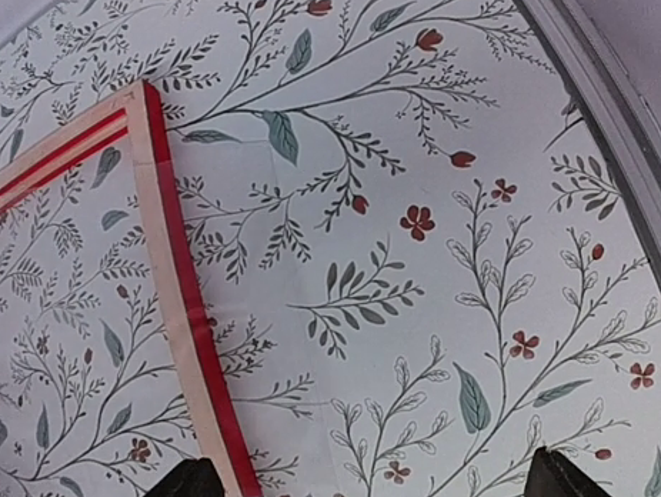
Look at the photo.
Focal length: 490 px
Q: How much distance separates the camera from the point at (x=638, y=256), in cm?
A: 20.3 centimetres
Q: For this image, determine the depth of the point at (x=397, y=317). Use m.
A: 0.232 metres
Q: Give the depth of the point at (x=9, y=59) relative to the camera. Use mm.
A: 367 millimetres
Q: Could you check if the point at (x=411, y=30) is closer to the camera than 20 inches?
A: yes
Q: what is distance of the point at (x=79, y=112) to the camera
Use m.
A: 0.320 metres
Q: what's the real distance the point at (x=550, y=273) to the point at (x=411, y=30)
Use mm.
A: 154 millimetres
